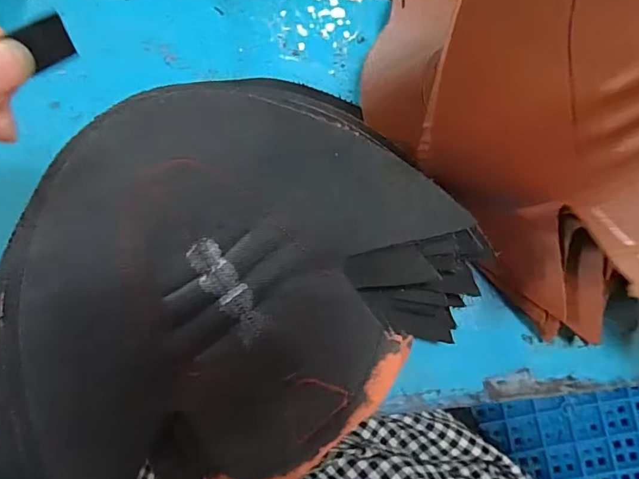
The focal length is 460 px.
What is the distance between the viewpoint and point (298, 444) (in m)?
0.198

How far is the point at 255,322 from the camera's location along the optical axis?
8.04 inches

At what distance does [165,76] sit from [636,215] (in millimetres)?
258

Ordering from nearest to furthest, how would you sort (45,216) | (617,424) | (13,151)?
(45,216), (13,151), (617,424)

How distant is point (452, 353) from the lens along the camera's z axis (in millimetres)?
286

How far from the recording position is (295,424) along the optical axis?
199 millimetres

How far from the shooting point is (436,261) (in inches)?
8.99

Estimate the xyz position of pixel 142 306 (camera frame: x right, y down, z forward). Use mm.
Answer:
(-78, 30, 198)

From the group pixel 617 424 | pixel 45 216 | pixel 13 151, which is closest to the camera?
pixel 45 216

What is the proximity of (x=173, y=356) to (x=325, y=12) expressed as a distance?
236 mm

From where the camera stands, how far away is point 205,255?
0.679 feet

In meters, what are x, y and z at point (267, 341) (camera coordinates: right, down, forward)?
(-0.024, 0.045, 0.204)

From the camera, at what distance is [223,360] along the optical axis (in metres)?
0.197

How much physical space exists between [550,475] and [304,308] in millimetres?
663

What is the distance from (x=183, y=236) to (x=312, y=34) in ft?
0.562

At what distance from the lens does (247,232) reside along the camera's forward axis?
211 millimetres

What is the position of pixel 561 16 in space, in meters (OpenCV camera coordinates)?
(0.079, -0.074, 0.155)

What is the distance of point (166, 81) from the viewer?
0.281m

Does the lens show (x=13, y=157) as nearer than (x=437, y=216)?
No

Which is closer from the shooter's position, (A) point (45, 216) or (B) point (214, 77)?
(A) point (45, 216)

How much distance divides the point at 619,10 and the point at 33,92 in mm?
295

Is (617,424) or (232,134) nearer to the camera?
(232,134)

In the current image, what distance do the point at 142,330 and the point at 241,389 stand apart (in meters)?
0.050
